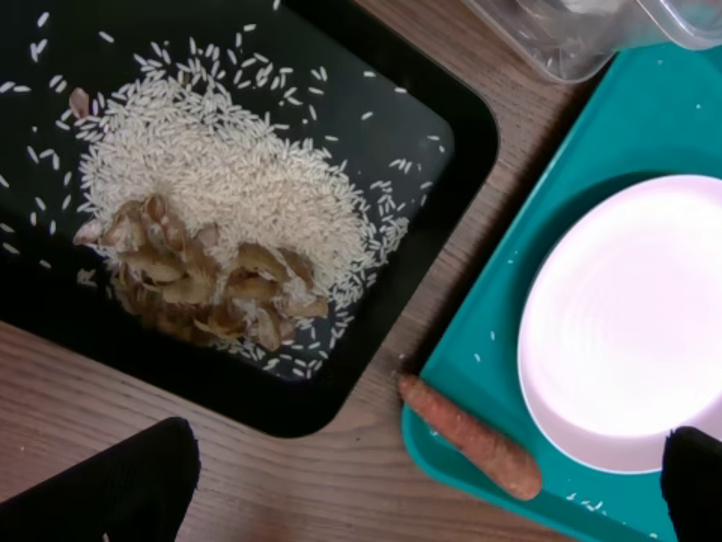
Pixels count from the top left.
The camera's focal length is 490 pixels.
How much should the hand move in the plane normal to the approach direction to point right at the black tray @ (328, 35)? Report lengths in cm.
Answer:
The in-plane displacement from the gripper axis to the black tray @ (328, 35) amounts to 4.9 centimeters to the left and 7.1 centimeters up.
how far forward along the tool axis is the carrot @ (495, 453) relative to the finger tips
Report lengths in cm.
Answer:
Close to 13.2 centimeters.
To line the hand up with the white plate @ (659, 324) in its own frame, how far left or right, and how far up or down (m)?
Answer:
Aligning the claw with the white plate @ (659, 324) in gripper coordinates takes 0.143 meters to the right and 0.091 meters down.
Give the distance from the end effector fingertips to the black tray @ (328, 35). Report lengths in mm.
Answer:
I estimate 208 millimeters.
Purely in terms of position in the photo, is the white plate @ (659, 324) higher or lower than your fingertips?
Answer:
The white plate @ (659, 324) is higher in the photo.
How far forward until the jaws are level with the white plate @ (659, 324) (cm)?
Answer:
18.8 centimeters ahead.
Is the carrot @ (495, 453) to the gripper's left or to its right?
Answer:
For the carrot @ (495, 453), it's right.
